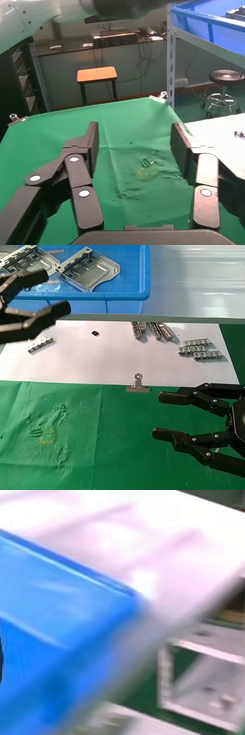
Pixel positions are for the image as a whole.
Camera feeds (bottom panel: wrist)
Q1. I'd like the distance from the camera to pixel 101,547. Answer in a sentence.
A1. Measured from the camera, pixel 101,547 is 56 centimeters away.

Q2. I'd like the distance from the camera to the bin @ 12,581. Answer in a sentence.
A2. Measured from the camera, the bin @ 12,581 is 37 centimeters away.

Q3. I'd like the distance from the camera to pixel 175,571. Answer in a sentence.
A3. Measured from the camera, pixel 175,571 is 52 centimeters away.

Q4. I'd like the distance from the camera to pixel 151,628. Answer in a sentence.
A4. Measured from the camera, pixel 151,628 is 41 centimeters away.

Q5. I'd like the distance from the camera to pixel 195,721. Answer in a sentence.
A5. Measured from the camera, pixel 195,721 is 207 centimeters away.

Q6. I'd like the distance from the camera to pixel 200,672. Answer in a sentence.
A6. Measured from the camera, pixel 200,672 is 230 centimeters away.

